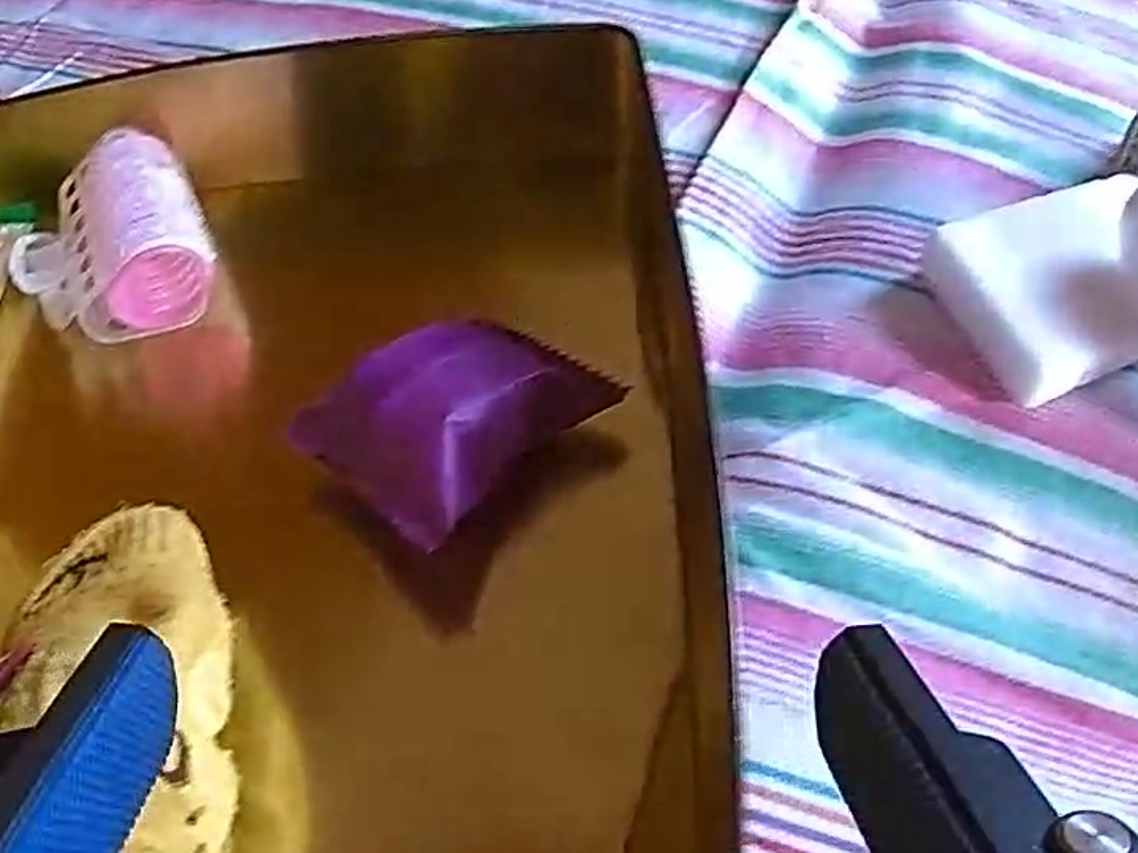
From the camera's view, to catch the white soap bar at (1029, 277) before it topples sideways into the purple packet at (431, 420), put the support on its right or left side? Left.
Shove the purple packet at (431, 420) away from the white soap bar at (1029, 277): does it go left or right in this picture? Left.
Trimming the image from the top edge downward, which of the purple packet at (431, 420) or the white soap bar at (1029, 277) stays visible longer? The purple packet.
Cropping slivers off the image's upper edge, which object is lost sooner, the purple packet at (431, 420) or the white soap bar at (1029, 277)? The white soap bar.
